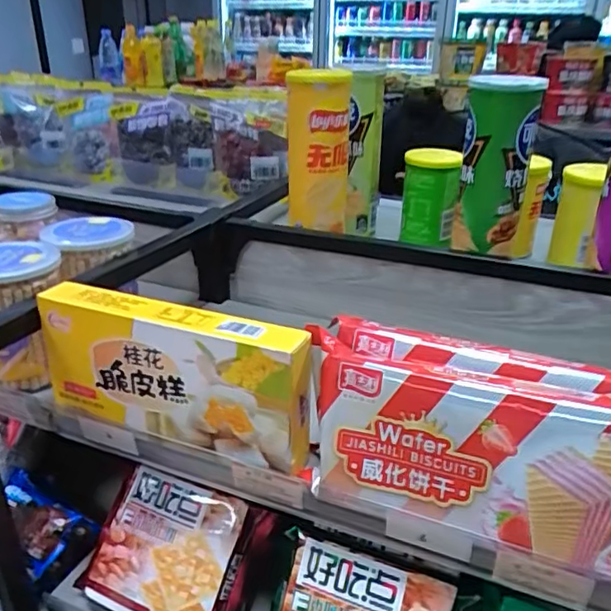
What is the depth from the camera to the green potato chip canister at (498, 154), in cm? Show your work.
Opposite edges: (509, 75), (489, 254)
Physical size parallel to the image plane ≈ 17.6 cm
Apparent size = √((509 - 489)² + (254 - 75)²) = 180 px
Focal length ≈ 570 px
Distance = focal length × physical size / apparent size = 570 × 17.6 / 180 = 55.7 cm
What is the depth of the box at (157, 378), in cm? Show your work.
Opposite edges: (45, 348), (308, 404)
Physical size parallel to the image plane ≈ 20.0 cm
Apparent size = √((308 - 45)² + (404 - 348)²) = 269 px
Distance = focal length × physical size / apparent size = 570 × 20.0 / 269 = 42.4 cm
